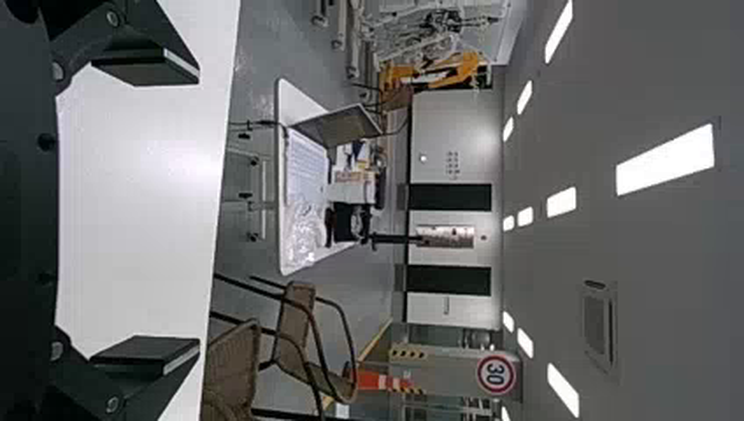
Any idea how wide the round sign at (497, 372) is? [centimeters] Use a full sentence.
Width-wise, the round sign at (497, 372) comes in at 43 cm.

